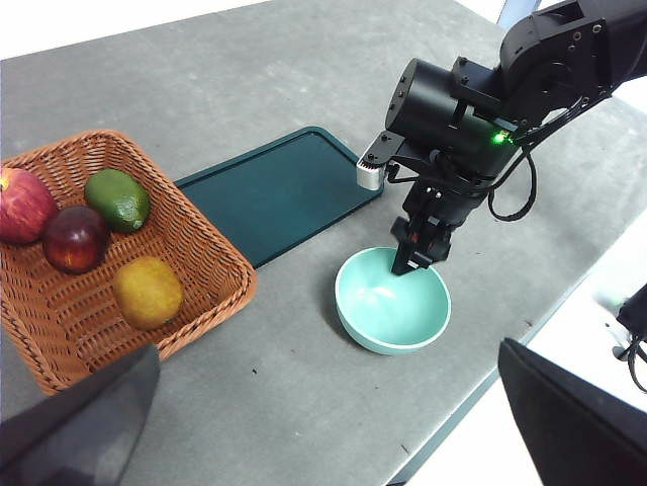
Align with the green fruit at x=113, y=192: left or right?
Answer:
left
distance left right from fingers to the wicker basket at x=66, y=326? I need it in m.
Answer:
0.251 metres to the left
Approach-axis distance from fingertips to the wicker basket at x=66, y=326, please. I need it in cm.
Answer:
27.6 centimetres
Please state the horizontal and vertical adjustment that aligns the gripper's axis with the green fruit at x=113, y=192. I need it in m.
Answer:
0.228 metres to the left / 0.048 metres down
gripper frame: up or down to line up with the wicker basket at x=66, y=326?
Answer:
down
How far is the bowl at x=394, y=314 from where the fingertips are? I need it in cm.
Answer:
39.5 centimetres
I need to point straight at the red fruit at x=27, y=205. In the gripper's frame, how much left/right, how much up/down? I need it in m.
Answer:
0.294 metres to the left / 0.050 metres down
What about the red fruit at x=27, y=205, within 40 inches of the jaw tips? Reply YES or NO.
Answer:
YES
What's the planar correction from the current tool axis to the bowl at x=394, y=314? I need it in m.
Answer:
0.069 metres to the right / 0.181 metres down
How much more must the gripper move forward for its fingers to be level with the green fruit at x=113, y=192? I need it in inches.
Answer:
14.3 inches
